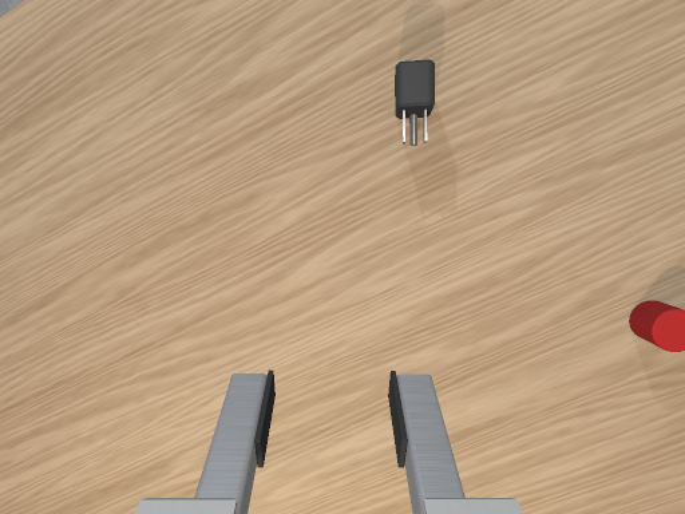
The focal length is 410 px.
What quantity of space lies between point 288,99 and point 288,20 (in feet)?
0.17

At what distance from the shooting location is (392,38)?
26.8 centimetres

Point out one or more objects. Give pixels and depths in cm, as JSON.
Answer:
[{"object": "cylinder", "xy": [660, 324], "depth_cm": 24.5}, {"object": "charger", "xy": [414, 95], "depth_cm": 23.6}]

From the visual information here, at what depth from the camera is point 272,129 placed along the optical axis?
28.3cm

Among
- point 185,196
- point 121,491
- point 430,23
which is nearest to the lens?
point 430,23

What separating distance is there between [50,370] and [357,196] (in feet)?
0.90

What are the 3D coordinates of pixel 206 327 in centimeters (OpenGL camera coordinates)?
(-10.0, -5.2, -30.5)

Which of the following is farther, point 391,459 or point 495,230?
point 391,459

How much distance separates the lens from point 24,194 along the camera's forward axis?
0.31m

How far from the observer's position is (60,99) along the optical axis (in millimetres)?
298

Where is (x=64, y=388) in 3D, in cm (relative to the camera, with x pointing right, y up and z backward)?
(-21.7, -10.3, -32.5)

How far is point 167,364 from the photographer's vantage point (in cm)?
31.2

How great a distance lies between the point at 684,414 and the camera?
0.27 m

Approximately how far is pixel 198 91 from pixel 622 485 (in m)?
0.40

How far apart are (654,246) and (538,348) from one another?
0.10 metres

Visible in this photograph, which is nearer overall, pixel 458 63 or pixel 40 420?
pixel 458 63

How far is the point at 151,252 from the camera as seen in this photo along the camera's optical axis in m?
0.30

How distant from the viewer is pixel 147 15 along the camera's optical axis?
28.4 centimetres
